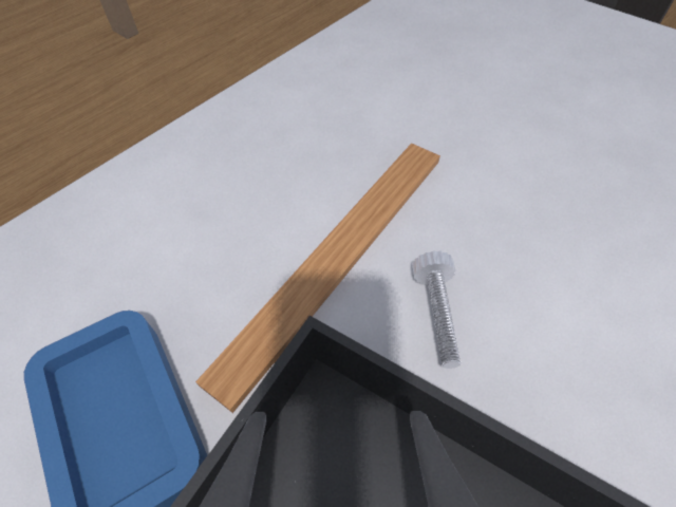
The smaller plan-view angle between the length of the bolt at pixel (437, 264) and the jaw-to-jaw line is 89°.
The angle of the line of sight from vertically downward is 35°.
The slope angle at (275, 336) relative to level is 0°.
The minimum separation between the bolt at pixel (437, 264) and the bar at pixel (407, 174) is 2.6 centimetres.
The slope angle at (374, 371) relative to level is 90°.
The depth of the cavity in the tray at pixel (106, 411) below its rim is 0.8 centimetres.
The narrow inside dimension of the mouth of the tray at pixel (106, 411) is 3.4 centimetres.
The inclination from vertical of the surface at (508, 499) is 90°.
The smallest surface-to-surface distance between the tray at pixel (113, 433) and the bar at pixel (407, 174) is 0.7 centimetres.
